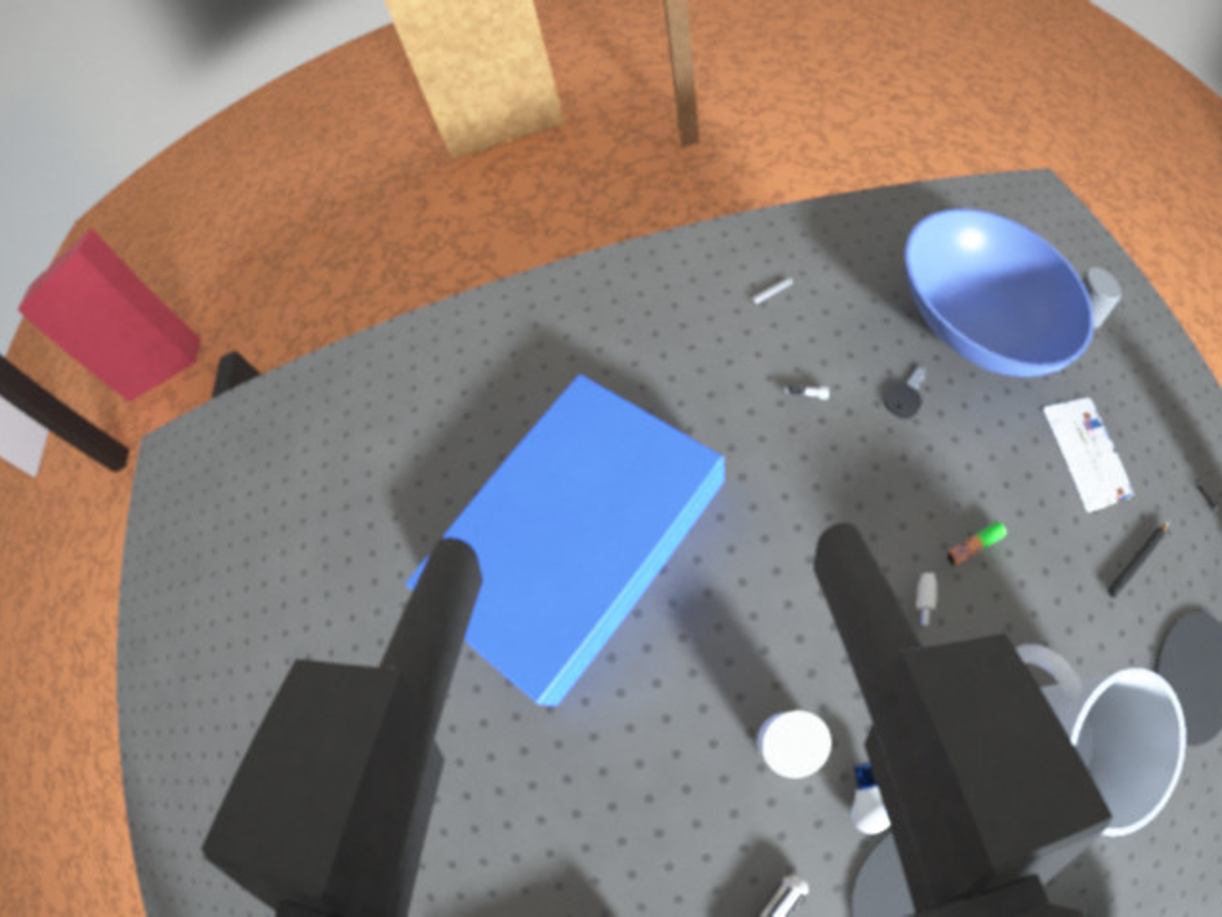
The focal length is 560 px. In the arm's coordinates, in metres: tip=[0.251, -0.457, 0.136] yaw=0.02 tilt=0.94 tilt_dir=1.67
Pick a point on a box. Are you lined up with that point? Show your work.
Box: pixel (577, 533)
Going straight down, the gripper lands at: (689, 656)
Gap right in the picture ≈ -0.059 m
Gap up in the picture ≈ 0.068 m
Picture right, in the arm's axes = (cos(yaw), sin(yaw)) = (cos(0.02), sin(0.02)) = (1.000, 0.020)
Picture up, in the arm's axes = (-sin(yaw), cos(yaw)) = (-0.020, 1.000)
Move = gap right · picture right + gap up · picture up = -0.059 · (1.000, 0.020) + 0.068 · (-0.020, 1.000) = (-0.060, 0.067) m
Goal = tip + move = (0.251, -0.457) + (-0.060, 0.067) = (0.191, -0.390) m
Length of the move = √((-0.060)² + 0.067²) = 0.090 m
Lined up (within 0.02 m)? 0.090 ≥ 0.02, so no
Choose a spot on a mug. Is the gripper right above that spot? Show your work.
Mug: pixel (1119, 734)
Going straight down, the gripper lands at: (689, 656)
Gap right in the picture ≈ 0.257 m
Gap up in the picture ≈ -0.091 m
Picture right, in the arm's axes = (cos(yaw), sin(yaw)) = (cos(0.02), sin(0.02)) = (1.000, 0.020)
Picture up, in the arm's axes = (-sin(yaw), cos(yaw)) = (-0.020, 1.000)
Move = gap right · picture right + gap up · picture up = 0.257 · (1.000, 0.020) + (-0.091) · (-0.020, 1.000) = (0.259, -0.086) m
Goal = tip + move = (0.251, -0.457) + (0.259, -0.086) = (0.510, -0.543) m
Length of the move = √(0.259² + (-0.086)²) = 0.273 m
Lined up (within 0.02 m)? 0.273 ≥ 0.02, so no
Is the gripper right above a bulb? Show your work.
Bulb: pixel (867, 801)
Going straight down, the gripper lands at: (689, 656)
Gap right in the picture ≈ 0.093 m
Gap up in the picture ≈ -0.094 m
Picture right, in the arm's axes = (cos(yaw), sin(yaw)) = (cos(0.02), sin(0.02)) = (1.000, 0.020)
Picture up, in the arm's axes = (-sin(yaw), cos(yaw)) = (-0.020, 1.000)
Move = gap right · picture right + gap up · picture up = 0.093 · (1.000, 0.020) + (-0.094) · (-0.020, 1.000) = (0.095, -0.092) m
Goal = tip + move = (0.251, -0.457) + (0.095, -0.092) = (0.346, -0.549) m
Length of the move = √(0.095² + (-0.092)²) = 0.132 m
Lined up (within 0.02 m)? 0.132 ≥ 0.02, so no
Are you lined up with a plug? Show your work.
Plug: pixel (927, 597)
Going straight down, the gripper lands at: (689, 656)
Gap right in the picture ≈ 0.143 m
Gap up in the picture ≈ 0.019 m
Picture right, in the arm's axes = (cos(yaw), sin(yaw)) = (cos(0.02), sin(0.02)) = (1.000, 0.020)
Picture up, in the arm's axes = (-sin(yaw), cos(yaw)) = (-0.020, 1.000)
Move = gap right · picture right + gap up · picture up = 0.143 · (1.000, 0.020) + 0.019 · (-0.020, 1.000) = (0.143, 0.022) m
Goal = tip + move = (0.251, -0.457) + (0.143, 0.022) = (0.394, -0.435) m
Length of the move = √(0.143² + 0.022²) = 0.145 m
Lined up (within 0.02 m)? 0.145 ≥ 0.02, so no
